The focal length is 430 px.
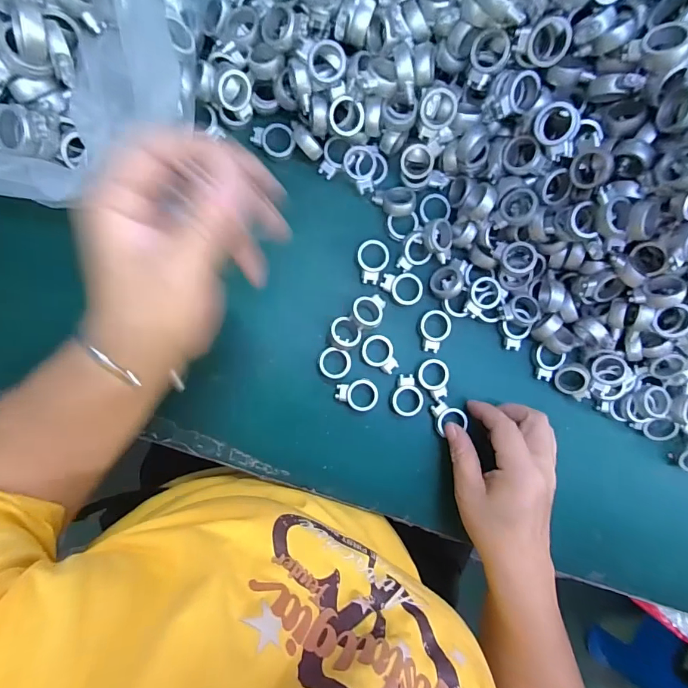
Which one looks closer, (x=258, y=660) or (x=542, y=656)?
(x=258, y=660)

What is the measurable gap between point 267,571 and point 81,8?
329 millimetres

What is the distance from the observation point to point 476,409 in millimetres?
345

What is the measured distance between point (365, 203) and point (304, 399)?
16.7 cm

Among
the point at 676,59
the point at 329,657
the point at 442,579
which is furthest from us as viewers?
the point at 442,579

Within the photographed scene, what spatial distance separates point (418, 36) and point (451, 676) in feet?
1.346

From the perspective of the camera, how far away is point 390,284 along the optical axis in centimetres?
35.3

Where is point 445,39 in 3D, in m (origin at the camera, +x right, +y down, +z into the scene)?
(0.070, -0.206, 0.313)

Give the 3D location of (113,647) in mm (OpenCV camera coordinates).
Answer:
(-81, 108, 141)

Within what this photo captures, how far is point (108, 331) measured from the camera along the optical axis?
210 millimetres

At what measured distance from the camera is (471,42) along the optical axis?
1.023 feet

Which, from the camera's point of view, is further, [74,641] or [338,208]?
[338,208]

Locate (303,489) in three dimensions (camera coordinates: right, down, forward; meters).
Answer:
(-0.034, 0.122, 0.346)

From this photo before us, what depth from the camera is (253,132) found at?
0.348 metres

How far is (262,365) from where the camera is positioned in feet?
1.142

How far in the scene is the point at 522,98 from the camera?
32.4 centimetres

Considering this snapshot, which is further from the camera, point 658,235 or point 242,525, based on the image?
point 658,235

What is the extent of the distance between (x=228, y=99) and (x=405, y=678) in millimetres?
394

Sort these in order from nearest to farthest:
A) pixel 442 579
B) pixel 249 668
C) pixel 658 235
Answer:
pixel 249 668 → pixel 658 235 → pixel 442 579

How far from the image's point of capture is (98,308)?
208mm

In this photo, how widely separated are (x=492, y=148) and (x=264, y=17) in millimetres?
183

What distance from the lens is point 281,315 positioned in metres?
0.349

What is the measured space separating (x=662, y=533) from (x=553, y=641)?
0.511ft
